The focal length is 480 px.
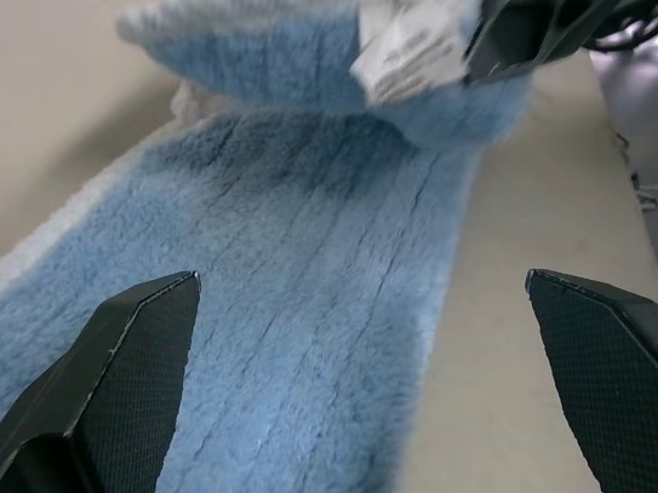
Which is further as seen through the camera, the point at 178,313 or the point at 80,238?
the point at 80,238

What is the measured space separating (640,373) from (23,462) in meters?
0.080

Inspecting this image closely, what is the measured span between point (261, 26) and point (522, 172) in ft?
0.478

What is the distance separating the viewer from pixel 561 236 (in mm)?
188

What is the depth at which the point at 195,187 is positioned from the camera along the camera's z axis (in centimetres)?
16.0

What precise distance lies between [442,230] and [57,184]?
0.447 feet

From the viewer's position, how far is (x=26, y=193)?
0.515 feet

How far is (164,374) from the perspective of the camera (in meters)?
0.081

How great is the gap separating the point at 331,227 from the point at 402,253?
0.084 ft

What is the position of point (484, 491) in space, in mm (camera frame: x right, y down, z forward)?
(39, 62, 119)

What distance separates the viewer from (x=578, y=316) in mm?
84

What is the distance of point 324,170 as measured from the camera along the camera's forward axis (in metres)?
0.176

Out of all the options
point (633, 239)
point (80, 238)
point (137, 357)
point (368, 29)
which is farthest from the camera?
point (633, 239)

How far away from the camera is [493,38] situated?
4.35 inches

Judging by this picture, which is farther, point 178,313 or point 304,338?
point 304,338

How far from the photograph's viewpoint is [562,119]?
0.252 metres

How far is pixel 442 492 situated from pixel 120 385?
3.42 inches

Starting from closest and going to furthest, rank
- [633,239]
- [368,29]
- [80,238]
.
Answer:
[368,29], [80,238], [633,239]

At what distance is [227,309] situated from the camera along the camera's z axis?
13.2 cm

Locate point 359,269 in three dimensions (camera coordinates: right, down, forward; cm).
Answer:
(1.0, 0.7, 15.3)

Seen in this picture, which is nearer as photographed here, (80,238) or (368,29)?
(368,29)

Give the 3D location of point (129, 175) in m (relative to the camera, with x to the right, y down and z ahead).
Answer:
(-0.068, -0.024, 0.160)
